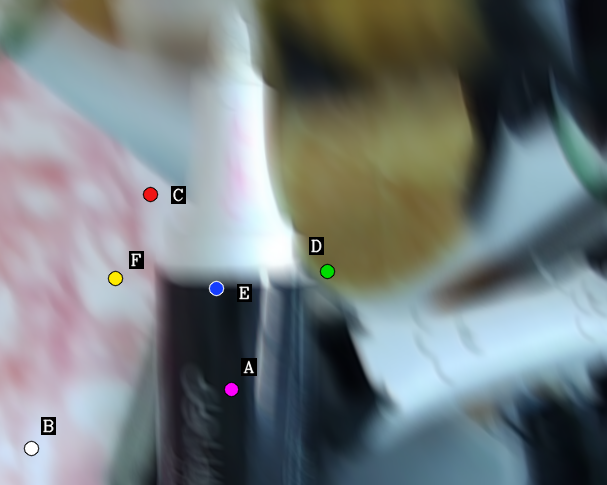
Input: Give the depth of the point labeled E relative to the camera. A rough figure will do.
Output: 56 mm
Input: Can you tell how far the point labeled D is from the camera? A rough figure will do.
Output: 692 mm
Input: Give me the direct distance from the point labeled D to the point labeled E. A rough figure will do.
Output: 637 mm
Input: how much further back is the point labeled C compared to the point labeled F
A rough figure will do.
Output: 97 mm
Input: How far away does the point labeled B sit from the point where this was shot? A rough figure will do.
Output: 323 mm
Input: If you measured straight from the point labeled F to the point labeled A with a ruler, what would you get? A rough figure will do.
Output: 427 mm
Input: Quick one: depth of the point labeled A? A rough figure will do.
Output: 57 mm
